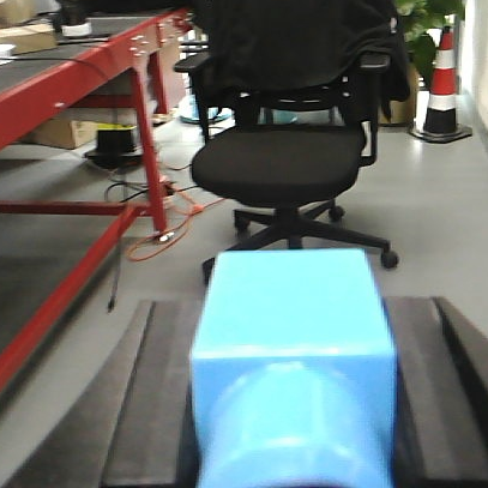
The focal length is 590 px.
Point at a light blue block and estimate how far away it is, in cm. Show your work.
Location: (293, 350)
Endpoints: (191, 368), (397, 368)
Size in the image = 397 - 191 = 206 px
Real size ≈ 3.0 cm
Distance from the camera = focal length * real size / size in the image = 590 * 3.0 / 206 = 8.6 cm
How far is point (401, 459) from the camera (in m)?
0.084
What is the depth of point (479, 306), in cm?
173.6
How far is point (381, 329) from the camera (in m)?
0.090
